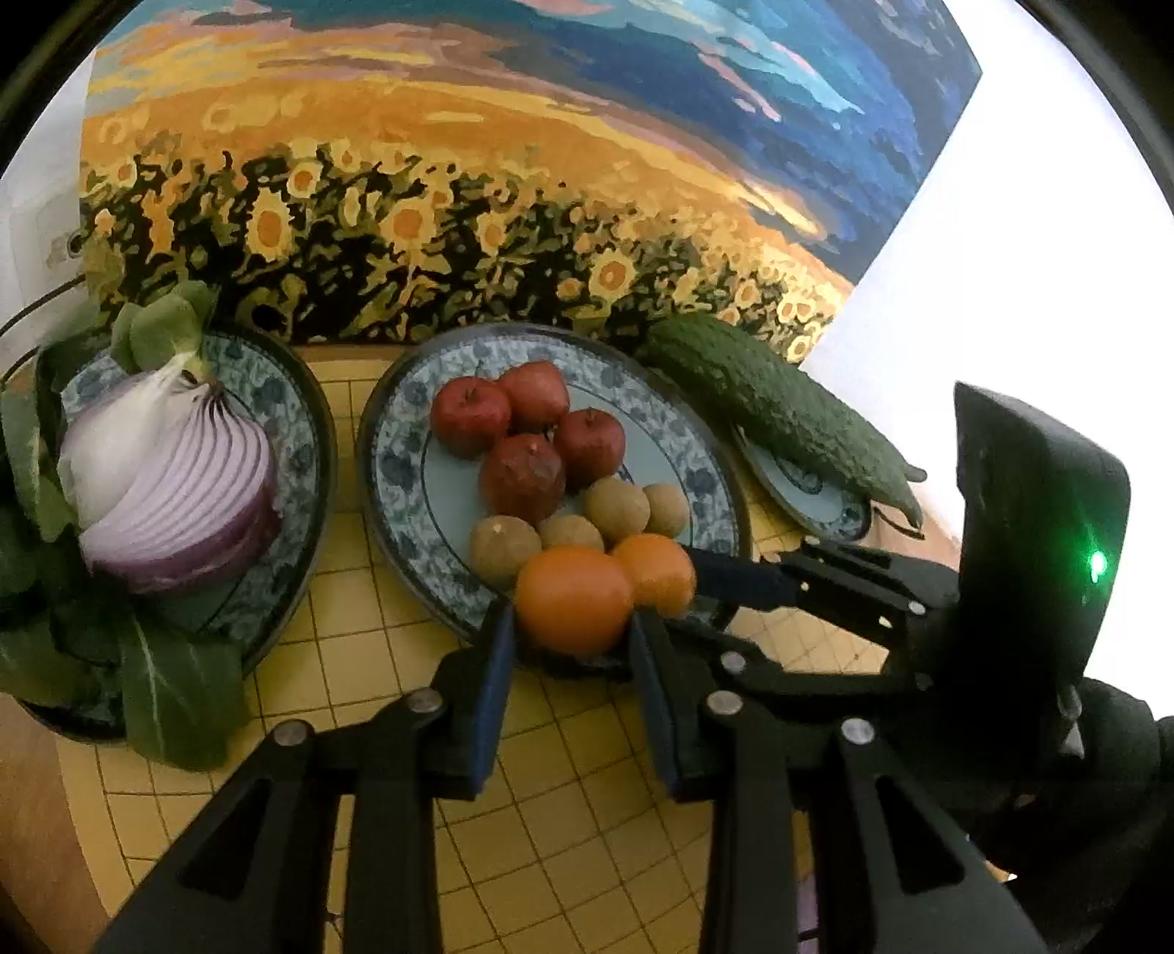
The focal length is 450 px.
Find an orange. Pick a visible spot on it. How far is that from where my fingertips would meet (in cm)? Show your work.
Where the fingertips would meet: at (566, 616), depth ≈ 13.1 cm
Orange: at (572, 597), depth ≈ 11.4 cm
Ahead = object depth - fingertip depth = 11.4 - 13.1 = -1.7 cm
Right of the fingertips ≈ 0.2 cm
Down from the fingertips ≈ -0.9 cm
Straight-line distance = sqrt(ahead^2 + right^2 + down^2) = sqrt((-1.7)^2 + 0.2^2 + (-0.9)^2) = 1.9 cm
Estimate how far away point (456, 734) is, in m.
0.071
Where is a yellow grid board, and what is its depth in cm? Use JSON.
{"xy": [572, 856], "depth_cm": 11.5}
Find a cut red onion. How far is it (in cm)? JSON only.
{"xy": [197, 514], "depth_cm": 7.9}
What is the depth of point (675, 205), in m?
0.193
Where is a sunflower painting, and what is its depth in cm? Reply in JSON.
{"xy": [368, 170], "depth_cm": 13.3}
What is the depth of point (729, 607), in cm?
17.6
